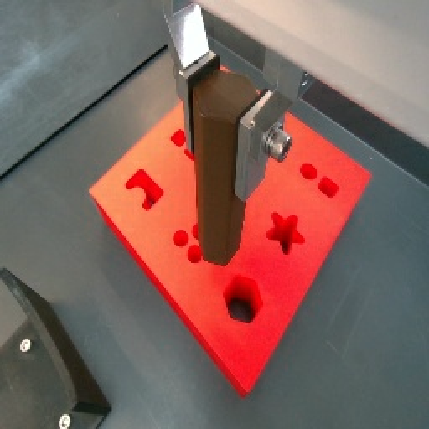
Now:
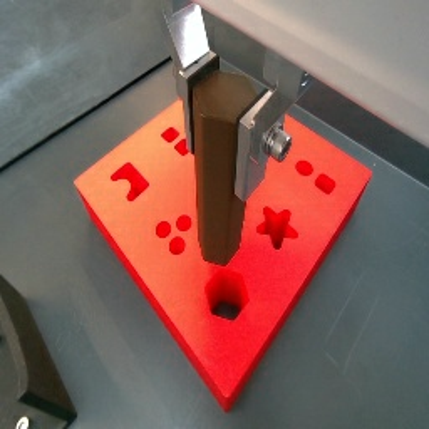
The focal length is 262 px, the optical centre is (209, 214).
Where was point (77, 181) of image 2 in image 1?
[93, 190]
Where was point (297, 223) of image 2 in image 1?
[303, 228]
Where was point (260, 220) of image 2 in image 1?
[269, 225]
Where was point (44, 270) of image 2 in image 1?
[65, 275]
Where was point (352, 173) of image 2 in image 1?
[353, 175]
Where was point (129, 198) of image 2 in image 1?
[146, 207]
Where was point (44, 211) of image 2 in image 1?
[57, 215]
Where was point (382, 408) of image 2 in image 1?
[375, 386]
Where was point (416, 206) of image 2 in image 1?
[408, 200]
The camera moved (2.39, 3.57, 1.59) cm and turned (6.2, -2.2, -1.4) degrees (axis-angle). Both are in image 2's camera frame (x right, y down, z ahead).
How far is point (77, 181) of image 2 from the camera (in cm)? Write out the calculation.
In image 1: (93, 190)
Lens distortion: small, but non-square pixels can throw off triangulation
Depth ≈ 28.1 cm
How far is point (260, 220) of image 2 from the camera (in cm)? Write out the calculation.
In image 1: (269, 225)
Lens distortion: small
Corrected for the turn = (269, 225) rotated by (-6.2, 2.2, 1.4) degrees = (280, 256)
Parallax in y = 256 - 220 = 36 px
Pixels from centre = 256 - 214 = 42 px
Depth = (focal length * move down - pixels from centre * move ahead) / parallax = (262 * 3.57 - 42 * 1.59) / 36 = (935.34 - 66.78) / 36 = 868.56 / 36 = 24.1 cm
